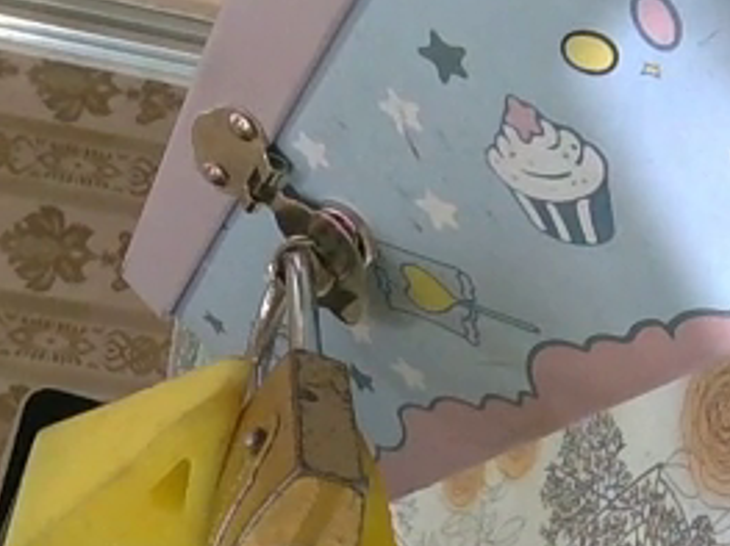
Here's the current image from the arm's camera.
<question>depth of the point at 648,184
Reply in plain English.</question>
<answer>The range from the camera to the point at 648,184 is 126 millimetres.</answer>
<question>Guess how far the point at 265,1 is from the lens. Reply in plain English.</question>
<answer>From the viewpoint of this photo, the point at 265,1 is 147 millimetres away.</answer>
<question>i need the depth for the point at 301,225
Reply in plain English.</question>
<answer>Relative to the camera, the point at 301,225 sits at a depth of 168 millimetres.</answer>
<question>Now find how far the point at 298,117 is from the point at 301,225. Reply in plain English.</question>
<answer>The direct distance between the point at 301,225 and the point at 298,117 works out to 19 millimetres.</answer>
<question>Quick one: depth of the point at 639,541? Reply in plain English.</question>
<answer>The camera is separated from the point at 639,541 by 278 millimetres.</answer>
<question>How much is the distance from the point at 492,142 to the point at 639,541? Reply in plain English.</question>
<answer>Between the point at 492,142 and the point at 639,541, the distance is 173 millimetres.</answer>
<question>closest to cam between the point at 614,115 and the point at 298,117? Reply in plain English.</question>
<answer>Looking at the point at 614,115 and the point at 298,117, the camera sits closer to the point at 614,115.</answer>
